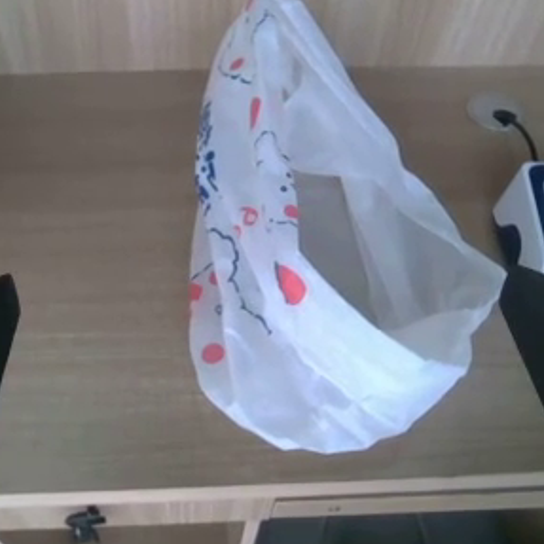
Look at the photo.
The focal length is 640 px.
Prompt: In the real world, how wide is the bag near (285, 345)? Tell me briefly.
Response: Roughly 26.5 centimeters.

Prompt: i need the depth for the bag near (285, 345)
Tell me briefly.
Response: Close to 42.0 centimeters.

